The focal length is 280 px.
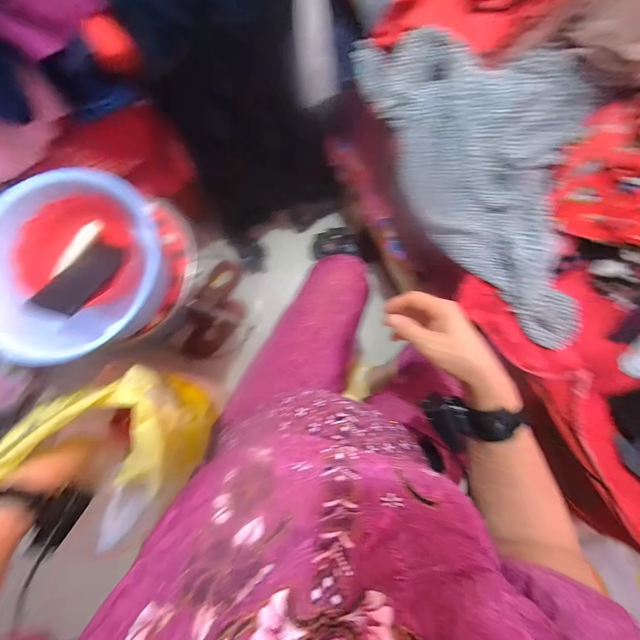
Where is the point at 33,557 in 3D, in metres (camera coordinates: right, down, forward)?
(-0.326, 0.270, 0.322)

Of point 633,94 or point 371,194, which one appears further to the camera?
point 371,194

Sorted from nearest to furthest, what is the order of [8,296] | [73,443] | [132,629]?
[132,629] → [73,443] → [8,296]

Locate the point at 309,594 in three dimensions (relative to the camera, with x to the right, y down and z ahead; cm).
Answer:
(-0.7, 16.5, 17.0)

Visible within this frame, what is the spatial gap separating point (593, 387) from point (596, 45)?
48.2cm

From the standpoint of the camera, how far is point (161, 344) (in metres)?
0.861

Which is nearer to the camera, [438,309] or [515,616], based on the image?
[515,616]

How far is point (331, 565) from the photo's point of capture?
0.186m

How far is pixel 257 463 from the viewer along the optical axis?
25.5 centimetres

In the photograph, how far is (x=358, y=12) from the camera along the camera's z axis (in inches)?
18.98

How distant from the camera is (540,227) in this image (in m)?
0.440

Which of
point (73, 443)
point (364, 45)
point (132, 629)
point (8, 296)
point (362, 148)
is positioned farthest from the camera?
point (362, 148)

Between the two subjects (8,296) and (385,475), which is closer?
(385,475)

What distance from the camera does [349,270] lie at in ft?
1.581

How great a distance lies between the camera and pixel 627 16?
1.248 feet

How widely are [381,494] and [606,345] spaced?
0.469m

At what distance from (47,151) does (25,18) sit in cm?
20.4

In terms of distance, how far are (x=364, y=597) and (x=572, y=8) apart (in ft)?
2.452

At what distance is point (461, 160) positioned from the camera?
0.461 meters

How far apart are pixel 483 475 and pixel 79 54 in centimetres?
78.2

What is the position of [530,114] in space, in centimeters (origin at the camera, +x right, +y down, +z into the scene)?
(31.5, -30.6, 42.2)

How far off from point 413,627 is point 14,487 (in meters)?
0.420

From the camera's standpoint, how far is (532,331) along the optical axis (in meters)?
0.462
